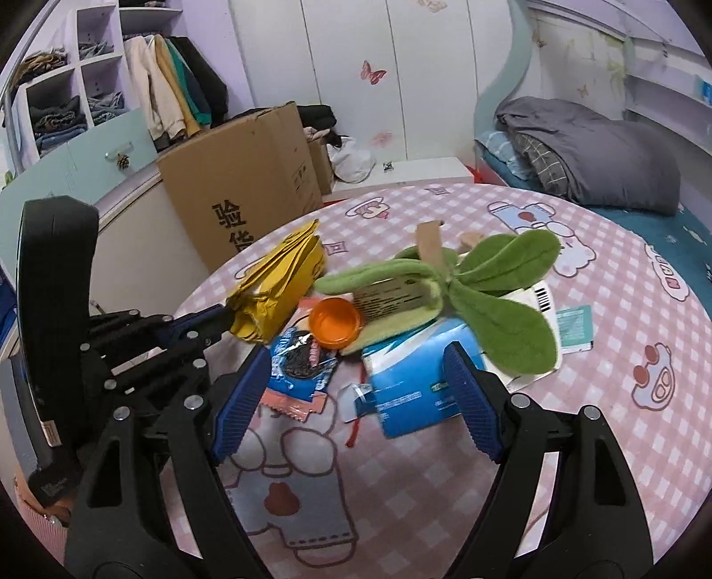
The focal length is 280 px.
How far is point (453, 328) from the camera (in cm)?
12.9
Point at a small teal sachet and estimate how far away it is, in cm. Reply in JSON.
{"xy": [575, 331], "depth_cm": 13.5}
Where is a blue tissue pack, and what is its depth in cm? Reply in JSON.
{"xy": [414, 379], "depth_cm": 12.5}
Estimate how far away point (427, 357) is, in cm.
12.7
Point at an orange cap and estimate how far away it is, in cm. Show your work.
Location: (335, 322)
Edge pixels: (307, 324), (364, 324)
Apparent span = 364 - 307 = 57 px
True span ≈ 3.3 cm
Distance = focal length * true span / apparent span = 280 * 3.3 / 57 = 16.2 cm
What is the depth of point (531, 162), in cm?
77.7
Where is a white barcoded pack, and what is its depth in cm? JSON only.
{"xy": [541, 303], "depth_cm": 12.9}
